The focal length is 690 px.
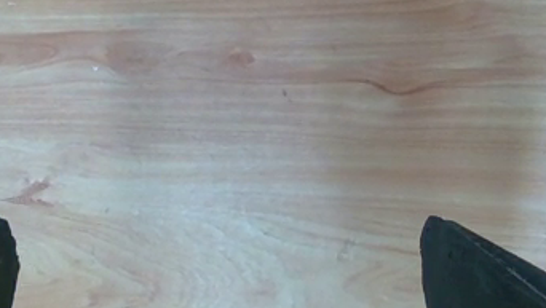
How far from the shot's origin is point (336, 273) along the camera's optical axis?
262 millimetres

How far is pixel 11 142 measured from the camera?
0.294 meters

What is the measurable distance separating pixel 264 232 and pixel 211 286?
3.2 cm

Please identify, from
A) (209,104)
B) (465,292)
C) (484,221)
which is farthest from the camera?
(209,104)

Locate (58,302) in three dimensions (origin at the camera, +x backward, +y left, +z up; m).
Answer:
(-0.293, 0.094, -0.065)

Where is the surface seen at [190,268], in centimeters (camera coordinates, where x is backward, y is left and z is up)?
(-27.6, 3.4, -4.7)

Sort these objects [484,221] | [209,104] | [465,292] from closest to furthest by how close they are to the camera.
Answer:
1. [465,292]
2. [484,221]
3. [209,104]

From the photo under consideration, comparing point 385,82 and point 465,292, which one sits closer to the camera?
point 465,292

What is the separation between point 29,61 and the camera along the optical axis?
28.9 cm

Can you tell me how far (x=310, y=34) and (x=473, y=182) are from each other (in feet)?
0.260

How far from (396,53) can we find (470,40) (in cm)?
2.5

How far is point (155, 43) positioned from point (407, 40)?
98 mm

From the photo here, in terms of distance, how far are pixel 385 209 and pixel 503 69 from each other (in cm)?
6.4

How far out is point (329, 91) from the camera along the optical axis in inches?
10.12

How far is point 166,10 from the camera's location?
27.1 centimetres

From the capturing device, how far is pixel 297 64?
0.851 feet

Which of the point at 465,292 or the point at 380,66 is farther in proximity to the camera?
the point at 380,66

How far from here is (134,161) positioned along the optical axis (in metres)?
0.279

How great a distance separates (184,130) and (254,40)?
0.045 m

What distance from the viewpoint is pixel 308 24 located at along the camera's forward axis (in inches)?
10.13

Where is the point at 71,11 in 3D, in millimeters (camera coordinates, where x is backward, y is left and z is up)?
(-282, 85, 60)

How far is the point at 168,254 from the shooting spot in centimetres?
27.9
